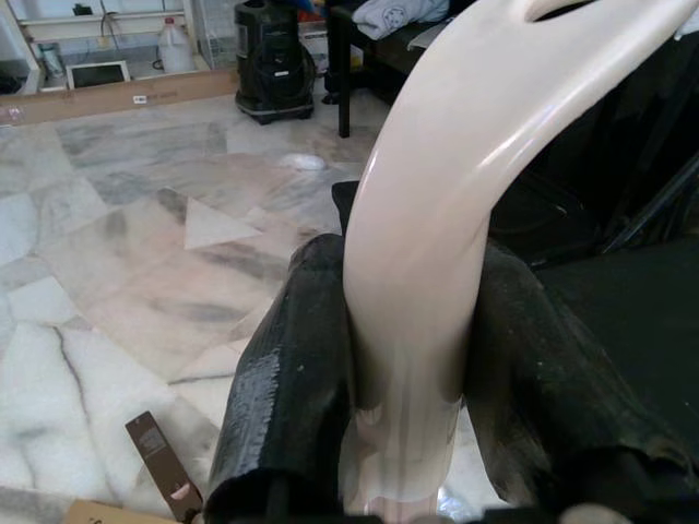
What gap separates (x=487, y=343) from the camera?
0.216ft

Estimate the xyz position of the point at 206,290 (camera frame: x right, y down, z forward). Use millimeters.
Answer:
(-341, 83, 1061)

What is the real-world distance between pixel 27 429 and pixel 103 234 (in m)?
0.56

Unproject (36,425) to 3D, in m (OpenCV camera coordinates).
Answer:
(-0.579, 0.313, 0.818)

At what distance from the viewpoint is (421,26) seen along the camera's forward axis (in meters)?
1.18

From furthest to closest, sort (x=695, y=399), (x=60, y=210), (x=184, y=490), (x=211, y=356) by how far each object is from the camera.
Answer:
(x=60, y=210) → (x=211, y=356) → (x=184, y=490) → (x=695, y=399)

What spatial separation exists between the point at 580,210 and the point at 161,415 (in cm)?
94.8

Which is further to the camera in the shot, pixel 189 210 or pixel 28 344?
pixel 189 210

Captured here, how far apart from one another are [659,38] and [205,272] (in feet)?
3.65

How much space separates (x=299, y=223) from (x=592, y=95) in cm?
119.5

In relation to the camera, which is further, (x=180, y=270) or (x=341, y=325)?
(x=180, y=270)

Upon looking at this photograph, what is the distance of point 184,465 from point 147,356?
0.26 meters

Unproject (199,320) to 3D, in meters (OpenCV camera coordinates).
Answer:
(-0.336, 0.144, 0.992)

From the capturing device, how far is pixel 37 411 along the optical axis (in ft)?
2.74

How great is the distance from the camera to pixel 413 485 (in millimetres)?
93

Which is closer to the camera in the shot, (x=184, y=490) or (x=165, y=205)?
(x=184, y=490)

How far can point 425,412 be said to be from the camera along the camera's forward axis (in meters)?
0.08

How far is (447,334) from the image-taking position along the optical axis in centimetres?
6.6

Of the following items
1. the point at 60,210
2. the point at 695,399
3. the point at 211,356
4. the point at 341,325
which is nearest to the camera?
the point at 341,325

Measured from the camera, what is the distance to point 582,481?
7.8 centimetres

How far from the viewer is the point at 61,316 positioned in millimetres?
1000

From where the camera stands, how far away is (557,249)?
83.2cm

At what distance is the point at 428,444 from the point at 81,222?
1417 mm
